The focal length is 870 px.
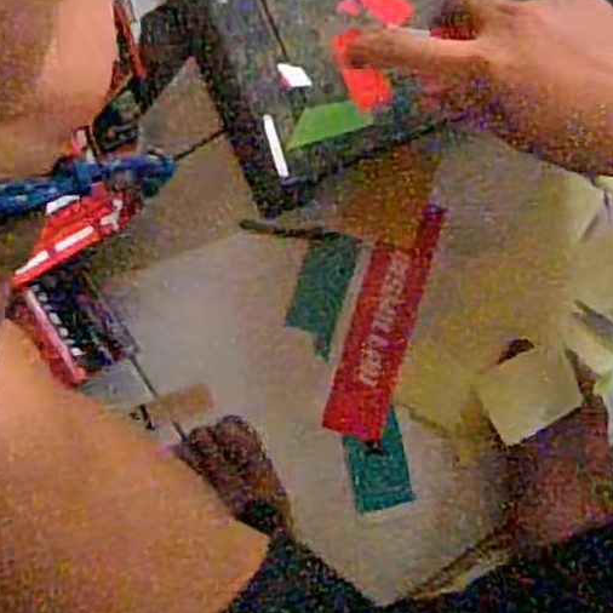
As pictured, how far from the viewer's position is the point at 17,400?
563 mm

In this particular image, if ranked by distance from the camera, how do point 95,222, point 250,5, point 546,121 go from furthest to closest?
point 95,222, point 250,5, point 546,121

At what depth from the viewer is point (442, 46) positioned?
1.363 ft

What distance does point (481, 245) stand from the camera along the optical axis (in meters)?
0.71

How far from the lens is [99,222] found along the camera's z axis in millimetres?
581

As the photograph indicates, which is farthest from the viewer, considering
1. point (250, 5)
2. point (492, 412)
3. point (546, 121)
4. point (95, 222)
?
point (492, 412)

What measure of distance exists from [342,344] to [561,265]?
198 millimetres

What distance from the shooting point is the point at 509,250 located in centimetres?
71.5

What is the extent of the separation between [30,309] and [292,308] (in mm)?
216

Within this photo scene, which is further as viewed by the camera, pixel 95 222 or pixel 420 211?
pixel 420 211

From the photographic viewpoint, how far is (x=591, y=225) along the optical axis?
2.358ft

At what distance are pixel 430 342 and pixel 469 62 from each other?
0.34 m

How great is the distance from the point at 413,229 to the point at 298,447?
200mm

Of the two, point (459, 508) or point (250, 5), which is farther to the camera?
point (459, 508)

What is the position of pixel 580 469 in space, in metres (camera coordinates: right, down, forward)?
(0.219, 0.130, 0.686)

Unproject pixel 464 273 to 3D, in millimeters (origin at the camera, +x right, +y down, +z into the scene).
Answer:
(130, -27, 711)

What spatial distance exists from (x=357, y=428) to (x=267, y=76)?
327 millimetres

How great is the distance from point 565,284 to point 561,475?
159 millimetres

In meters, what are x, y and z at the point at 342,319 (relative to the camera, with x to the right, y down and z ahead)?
(0.029, 0.010, 0.711)

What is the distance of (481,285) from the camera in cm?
71.3

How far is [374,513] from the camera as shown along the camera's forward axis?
71.5 centimetres

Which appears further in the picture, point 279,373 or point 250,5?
point 279,373

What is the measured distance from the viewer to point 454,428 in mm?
706
